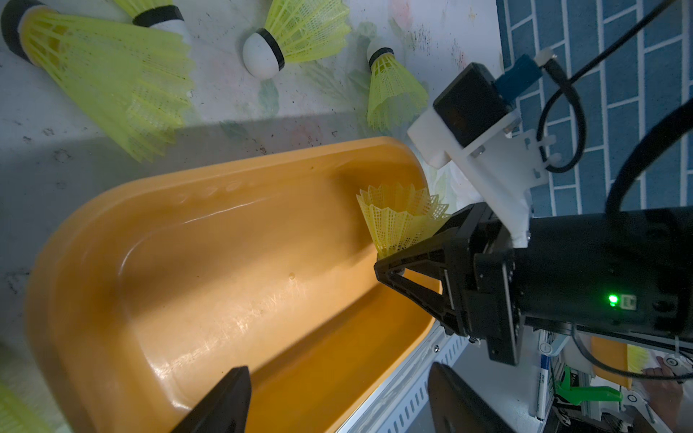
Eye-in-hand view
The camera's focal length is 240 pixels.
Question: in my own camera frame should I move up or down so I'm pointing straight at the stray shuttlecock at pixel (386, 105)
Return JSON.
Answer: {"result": "up"}

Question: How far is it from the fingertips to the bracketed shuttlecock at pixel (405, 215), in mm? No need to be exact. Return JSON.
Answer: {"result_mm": 133}

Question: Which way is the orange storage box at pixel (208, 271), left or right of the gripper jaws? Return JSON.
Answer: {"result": "left"}

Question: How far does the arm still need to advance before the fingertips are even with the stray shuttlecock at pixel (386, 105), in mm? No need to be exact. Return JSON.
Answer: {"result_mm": 199}

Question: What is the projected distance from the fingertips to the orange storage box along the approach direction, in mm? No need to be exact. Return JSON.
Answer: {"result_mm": 76}

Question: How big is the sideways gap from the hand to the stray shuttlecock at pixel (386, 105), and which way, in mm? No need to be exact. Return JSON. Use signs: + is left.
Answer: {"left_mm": -46}

